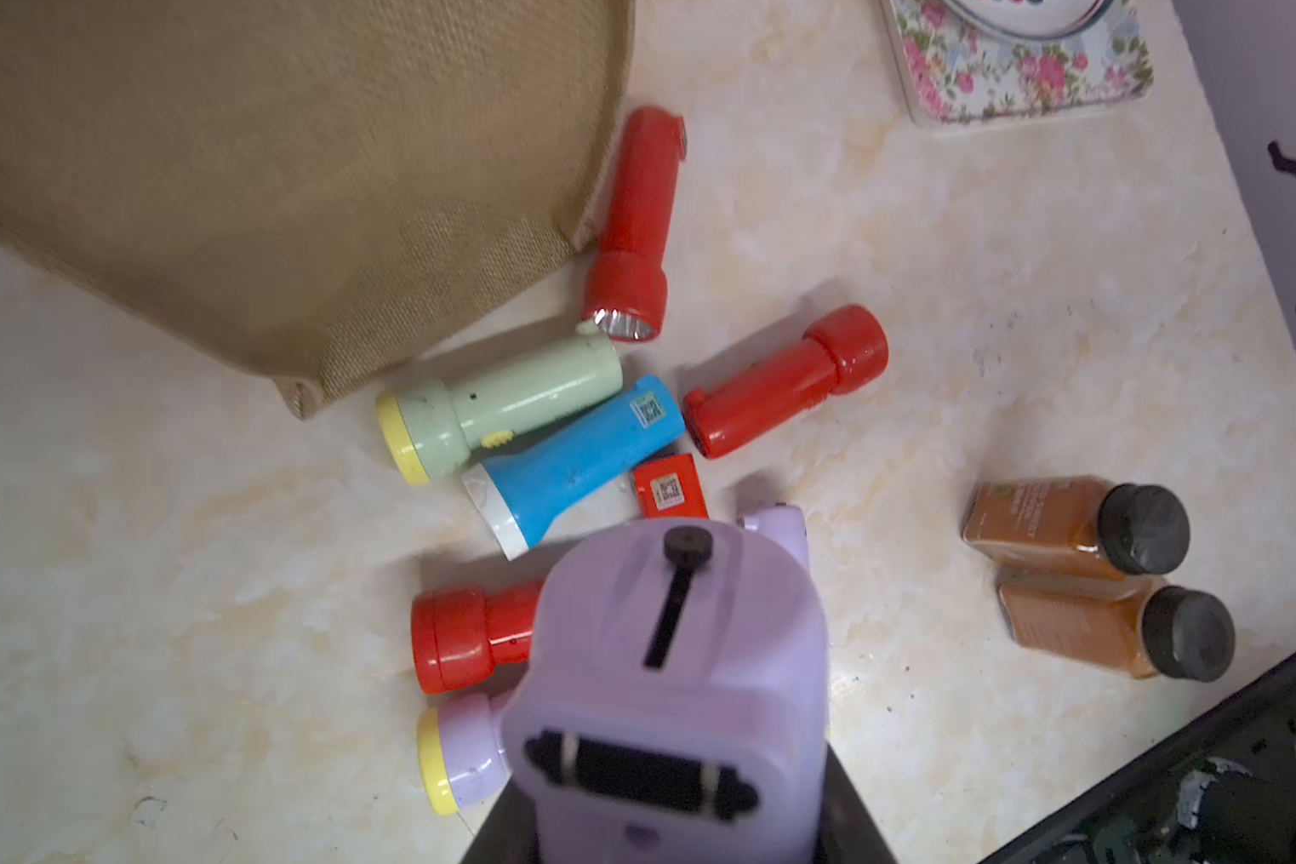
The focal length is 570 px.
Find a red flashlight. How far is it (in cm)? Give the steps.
Location: (836, 360)
Edges: (688, 428), (883, 331)
Size in the image = sqrt((883 - 688)**2 + (428 - 331)**2) = 218 px
Real size ~ 12.5 cm
Depth = focal length * real size / size in the image = 570 * 12.5 / 218 = 32.7 cm
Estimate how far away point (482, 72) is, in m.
0.17
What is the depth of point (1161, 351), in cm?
43.4
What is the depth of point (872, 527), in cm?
36.5
